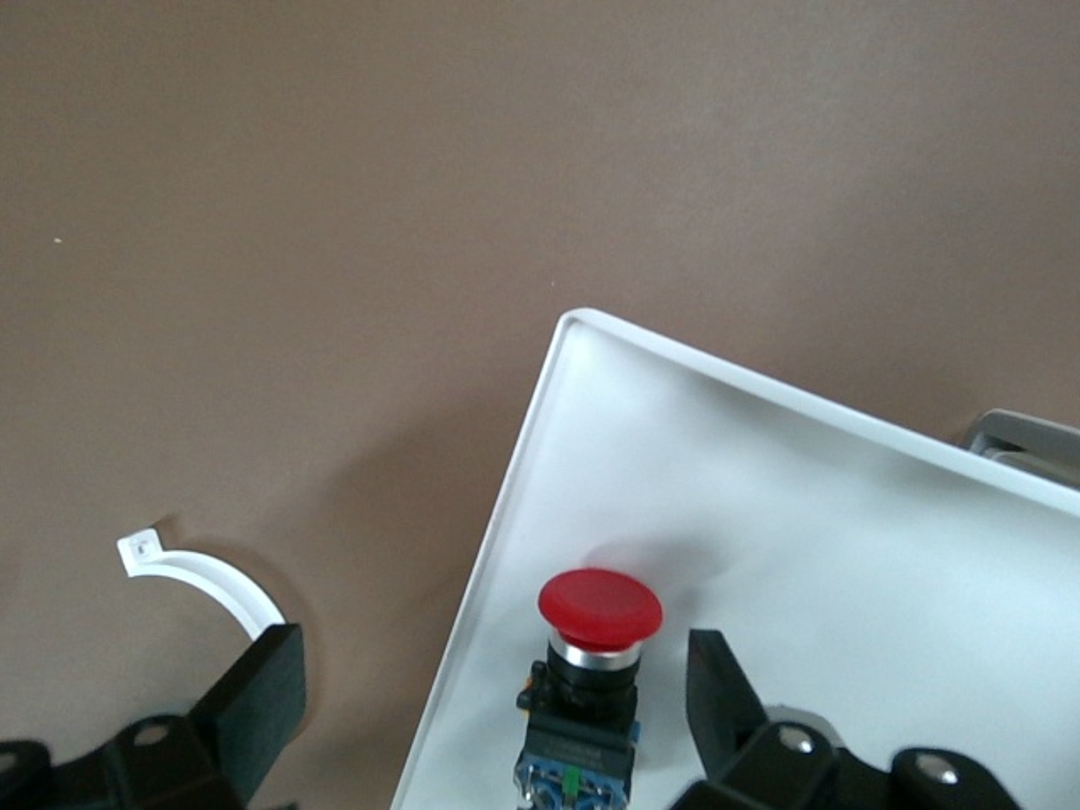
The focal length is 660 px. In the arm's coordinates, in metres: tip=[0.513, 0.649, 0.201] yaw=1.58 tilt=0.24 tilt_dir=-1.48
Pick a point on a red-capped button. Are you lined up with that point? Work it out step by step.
Red-capped button: at (598, 608)
Spot straight below the gripper: (543, 576)
Gap right in the image ≈ 0.019 m
Gap up in the image ≈ -0.004 m
Image right, in the arm's axes = (cos(yaw), sin(yaw)) = (cos(1.58), sin(1.58)) = (-0.009, 1.000)
Image up, in the arm's axes = (-sin(yaw), cos(yaw)) = (-1.000, -0.009)
Move = gap right × image right + gap up × image up = 0.019 × (-0.009, 1.000) + (-0.004) × (-1.000, -0.009) = (0.004, 0.019) m
Goal = tip + move = (0.513, 0.649) + (0.004, 0.019) = (0.517, 0.668) m
Distance to move = √(0.004² + 0.019²) = 0.019 m
Lined up (within 0.02 m)? 0.019 < 0.02, so yes
